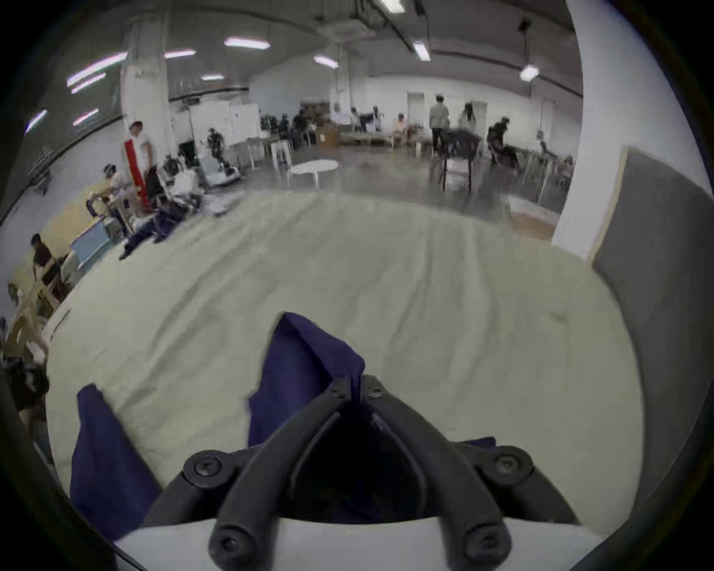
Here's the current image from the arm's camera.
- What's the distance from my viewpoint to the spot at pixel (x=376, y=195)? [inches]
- Its depth is about 87.3 in.
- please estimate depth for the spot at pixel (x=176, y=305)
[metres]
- Around 0.307 m.
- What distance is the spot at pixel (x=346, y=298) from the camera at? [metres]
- Estimated at 0.313 m.
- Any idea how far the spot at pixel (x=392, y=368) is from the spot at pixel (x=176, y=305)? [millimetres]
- ~397 mm
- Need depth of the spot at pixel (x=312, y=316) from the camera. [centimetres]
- The camera is 28.8 cm from the spot at pixel (x=312, y=316).
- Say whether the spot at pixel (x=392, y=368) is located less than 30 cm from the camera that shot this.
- Yes.
